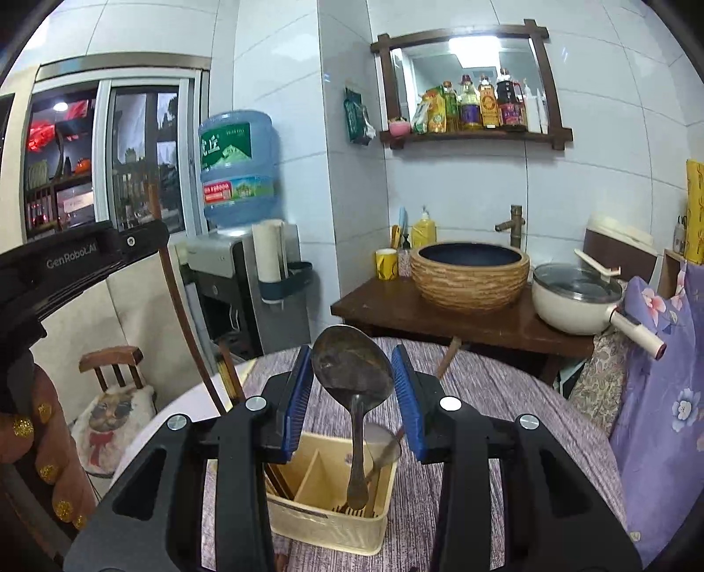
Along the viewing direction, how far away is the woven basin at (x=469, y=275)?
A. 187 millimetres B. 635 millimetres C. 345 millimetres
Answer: B
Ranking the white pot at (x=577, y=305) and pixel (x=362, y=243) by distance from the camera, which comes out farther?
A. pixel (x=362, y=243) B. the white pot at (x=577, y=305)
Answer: A
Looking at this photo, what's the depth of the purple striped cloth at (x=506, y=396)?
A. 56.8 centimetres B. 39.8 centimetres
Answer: B
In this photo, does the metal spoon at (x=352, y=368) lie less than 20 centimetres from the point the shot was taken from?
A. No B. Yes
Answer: B
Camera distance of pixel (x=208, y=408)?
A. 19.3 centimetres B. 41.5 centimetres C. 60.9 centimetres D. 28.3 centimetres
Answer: B
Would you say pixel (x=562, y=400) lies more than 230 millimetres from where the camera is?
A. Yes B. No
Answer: A
